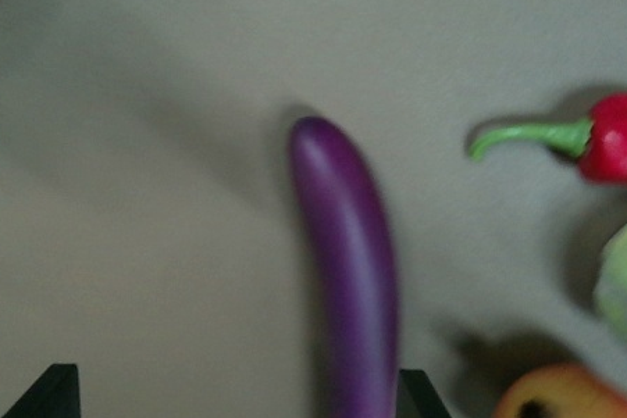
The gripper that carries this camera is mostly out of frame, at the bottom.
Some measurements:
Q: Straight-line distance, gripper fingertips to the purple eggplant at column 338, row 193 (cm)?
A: 10.6 cm
